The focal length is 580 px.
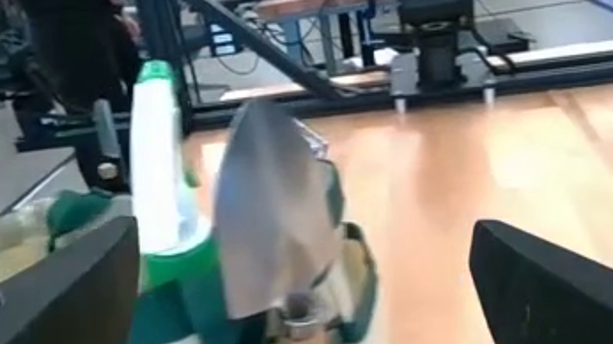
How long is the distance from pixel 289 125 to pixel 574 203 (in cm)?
36.4

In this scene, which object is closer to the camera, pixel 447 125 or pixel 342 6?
pixel 447 125

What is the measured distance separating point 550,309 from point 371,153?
55.3cm

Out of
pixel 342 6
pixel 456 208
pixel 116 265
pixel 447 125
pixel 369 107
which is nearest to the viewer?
pixel 116 265

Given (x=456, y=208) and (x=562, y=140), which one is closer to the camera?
(x=456, y=208)

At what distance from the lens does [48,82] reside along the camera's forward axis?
2.755ft

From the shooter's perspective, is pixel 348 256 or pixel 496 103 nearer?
pixel 348 256

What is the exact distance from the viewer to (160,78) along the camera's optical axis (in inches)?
9.15

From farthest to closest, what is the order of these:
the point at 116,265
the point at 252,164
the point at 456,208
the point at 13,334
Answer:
the point at 456,208
the point at 252,164
the point at 116,265
the point at 13,334

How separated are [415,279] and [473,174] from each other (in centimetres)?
17.1

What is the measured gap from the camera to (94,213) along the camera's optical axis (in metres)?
0.285

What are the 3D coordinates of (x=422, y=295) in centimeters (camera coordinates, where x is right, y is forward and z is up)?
(7.7, 39.9, -8.3)

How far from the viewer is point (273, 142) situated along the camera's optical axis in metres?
0.183

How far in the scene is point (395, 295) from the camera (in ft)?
1.322

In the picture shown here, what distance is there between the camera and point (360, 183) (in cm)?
57.2

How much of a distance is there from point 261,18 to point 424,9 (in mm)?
1404

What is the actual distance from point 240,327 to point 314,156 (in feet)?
0.203

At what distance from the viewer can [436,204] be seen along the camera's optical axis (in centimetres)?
50.8

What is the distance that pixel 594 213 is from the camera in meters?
0.459

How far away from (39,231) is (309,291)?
158 millimetres

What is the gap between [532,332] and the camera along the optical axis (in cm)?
9.1

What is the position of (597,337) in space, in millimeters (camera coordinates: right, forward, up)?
(37, 78, -21)

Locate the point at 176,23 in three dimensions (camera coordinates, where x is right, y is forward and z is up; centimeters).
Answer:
(-17.8, 76.4, 20.2)
